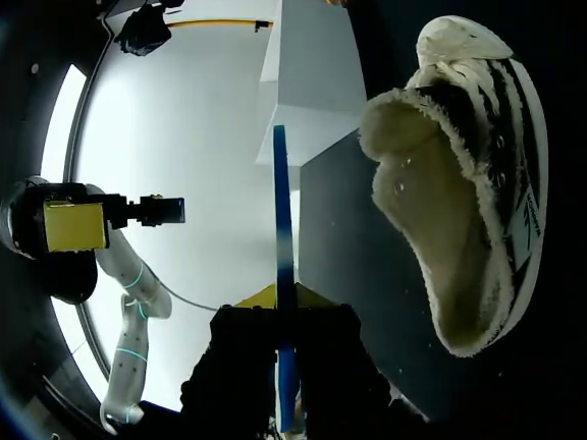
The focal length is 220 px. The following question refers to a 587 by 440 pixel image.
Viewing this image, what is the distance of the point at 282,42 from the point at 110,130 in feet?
5.69

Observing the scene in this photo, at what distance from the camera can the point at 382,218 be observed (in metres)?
0.27

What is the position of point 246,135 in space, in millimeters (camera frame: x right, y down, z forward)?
(-329, -583, 1391)

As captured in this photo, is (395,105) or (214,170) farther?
(214,170)

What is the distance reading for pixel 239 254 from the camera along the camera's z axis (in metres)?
1.48

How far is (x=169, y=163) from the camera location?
1289mm

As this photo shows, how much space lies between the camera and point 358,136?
0.32 metres

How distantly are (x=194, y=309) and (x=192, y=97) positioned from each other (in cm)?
158.3

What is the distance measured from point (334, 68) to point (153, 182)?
1.46 m

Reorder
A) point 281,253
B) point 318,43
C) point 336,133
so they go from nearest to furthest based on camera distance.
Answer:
point 281,253 < point 318,43 < point 336,133

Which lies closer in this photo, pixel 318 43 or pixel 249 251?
pixel 318 43

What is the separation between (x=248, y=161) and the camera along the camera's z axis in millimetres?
1419

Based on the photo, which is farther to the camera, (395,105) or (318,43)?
(318,43)

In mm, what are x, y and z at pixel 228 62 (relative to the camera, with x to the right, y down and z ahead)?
(-490, -1199, 1266)

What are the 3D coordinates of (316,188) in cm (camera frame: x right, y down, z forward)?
(5.6, -7.6, 52.4)

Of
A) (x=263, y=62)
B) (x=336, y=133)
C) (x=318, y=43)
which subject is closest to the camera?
(x=318, y=43)

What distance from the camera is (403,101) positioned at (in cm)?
6.7

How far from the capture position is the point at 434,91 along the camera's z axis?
0.07m

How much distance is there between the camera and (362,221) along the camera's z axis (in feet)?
1.06

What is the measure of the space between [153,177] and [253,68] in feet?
3.60

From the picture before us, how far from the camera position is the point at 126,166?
3.943 ft

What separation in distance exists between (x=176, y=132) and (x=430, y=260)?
63.17 inches

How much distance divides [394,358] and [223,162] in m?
1.43
